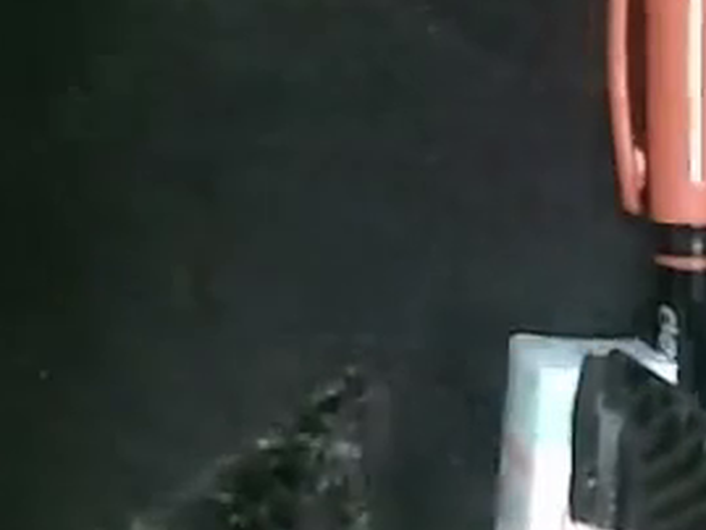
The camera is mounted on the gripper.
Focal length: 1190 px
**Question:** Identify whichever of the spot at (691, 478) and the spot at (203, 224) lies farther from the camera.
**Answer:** spot at (203, 224)

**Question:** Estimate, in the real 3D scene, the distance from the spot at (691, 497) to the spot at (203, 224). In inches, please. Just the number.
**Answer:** 2.3

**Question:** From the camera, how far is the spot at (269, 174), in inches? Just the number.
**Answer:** 5.1

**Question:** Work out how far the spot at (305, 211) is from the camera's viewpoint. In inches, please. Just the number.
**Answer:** 5.1

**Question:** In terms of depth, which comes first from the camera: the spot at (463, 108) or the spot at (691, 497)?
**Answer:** spot at (691, 497)

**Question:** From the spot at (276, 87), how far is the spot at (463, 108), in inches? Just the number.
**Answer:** 0.8

